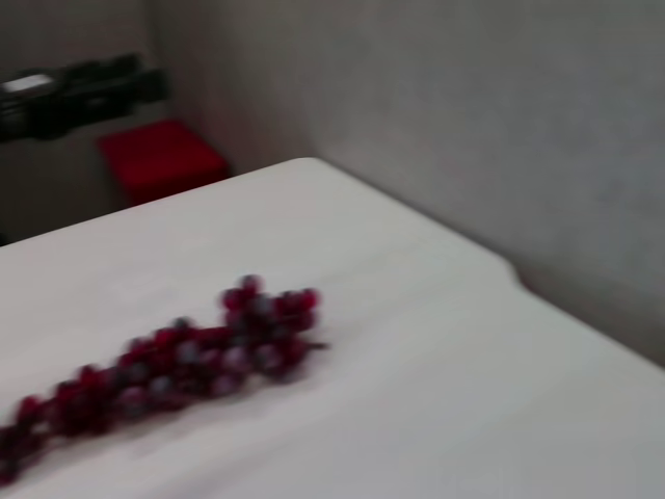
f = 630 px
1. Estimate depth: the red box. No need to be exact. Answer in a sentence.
The camera depth at the red box is 49in.
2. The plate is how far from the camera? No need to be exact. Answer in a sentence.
No plate in view, so I can't say.
